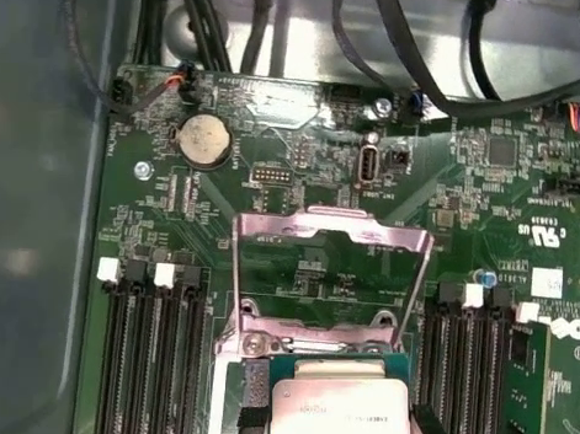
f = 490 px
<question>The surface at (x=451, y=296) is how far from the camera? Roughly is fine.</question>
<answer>18 cm</answer>
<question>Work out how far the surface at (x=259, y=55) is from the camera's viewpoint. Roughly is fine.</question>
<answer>22 cm</answer>
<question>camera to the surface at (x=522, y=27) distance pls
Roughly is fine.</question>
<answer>22 cm</answer>
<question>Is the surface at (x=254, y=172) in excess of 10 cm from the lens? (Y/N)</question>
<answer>Y</answer>
